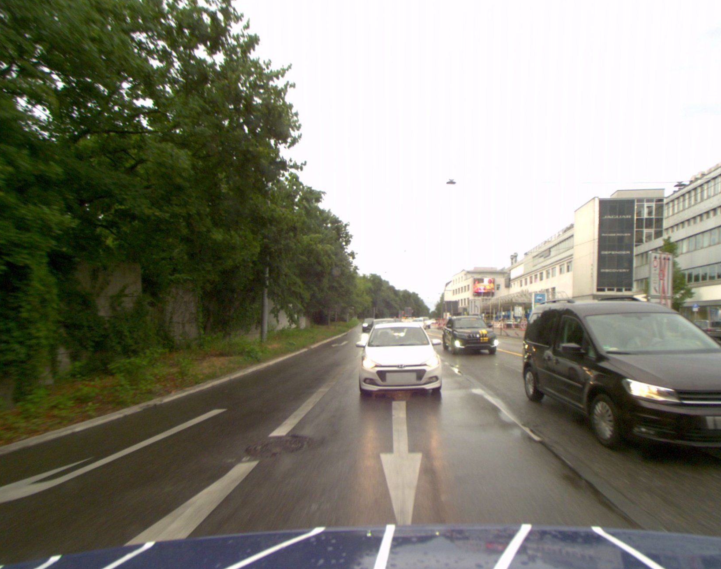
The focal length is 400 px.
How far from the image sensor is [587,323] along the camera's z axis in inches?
217

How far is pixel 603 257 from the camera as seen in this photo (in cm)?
5499

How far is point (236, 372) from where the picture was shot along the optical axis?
12809 mm

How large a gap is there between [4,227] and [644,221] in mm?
66073

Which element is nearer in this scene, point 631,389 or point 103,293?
point 631,389

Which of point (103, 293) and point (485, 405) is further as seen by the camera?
point (103, 293)

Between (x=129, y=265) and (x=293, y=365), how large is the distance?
6349mm

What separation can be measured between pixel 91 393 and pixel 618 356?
10676 millimetres

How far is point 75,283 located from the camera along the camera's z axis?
1126 cm

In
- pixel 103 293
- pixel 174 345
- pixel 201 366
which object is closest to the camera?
pixel 103 293

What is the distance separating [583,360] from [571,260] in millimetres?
69816

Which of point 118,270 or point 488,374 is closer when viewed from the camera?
point 488,374

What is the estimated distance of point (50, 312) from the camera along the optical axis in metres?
7.92

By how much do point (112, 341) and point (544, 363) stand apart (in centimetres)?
1096

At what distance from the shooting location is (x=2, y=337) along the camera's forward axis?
23.5 feet

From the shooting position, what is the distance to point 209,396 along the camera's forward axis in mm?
9920

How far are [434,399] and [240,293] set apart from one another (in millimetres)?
14838

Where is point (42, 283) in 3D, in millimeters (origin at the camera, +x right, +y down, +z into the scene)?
(-5785, 37, 7921)

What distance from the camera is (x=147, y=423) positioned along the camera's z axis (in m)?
7.49

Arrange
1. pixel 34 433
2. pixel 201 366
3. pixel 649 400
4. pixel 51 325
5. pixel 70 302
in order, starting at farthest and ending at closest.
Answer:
pixel 201 366
pixel 70 302
pixel 51 325
pixel 34 433
pixel 649 400

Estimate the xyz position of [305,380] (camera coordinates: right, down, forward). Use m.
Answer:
(-1.53, 2.80, 11.55)

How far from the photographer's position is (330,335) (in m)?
33.3

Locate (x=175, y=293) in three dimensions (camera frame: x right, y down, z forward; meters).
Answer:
(-7.22, 0.47, 16.68)
